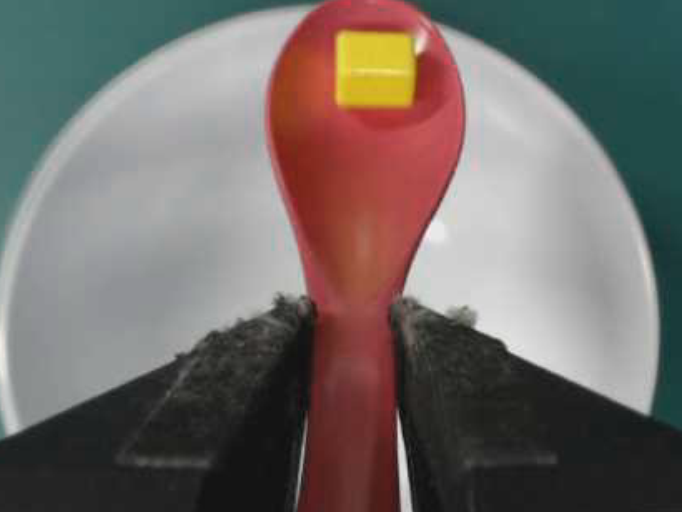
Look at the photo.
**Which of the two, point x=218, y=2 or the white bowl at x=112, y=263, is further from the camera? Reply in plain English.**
Looking at point x=218, y=2 and the white bowl at x=112, y=263, the one further back is point x=218, y=2.

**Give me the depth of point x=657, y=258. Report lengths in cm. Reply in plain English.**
The depth of point x=657, y=258 is 31.7 cm.

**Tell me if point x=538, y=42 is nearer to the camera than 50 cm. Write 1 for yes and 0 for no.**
1

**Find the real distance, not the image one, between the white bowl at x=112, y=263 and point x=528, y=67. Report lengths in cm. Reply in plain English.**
From the white bowl at x=112, y=263 to point x=528, y=67 it is 14.3 cm.

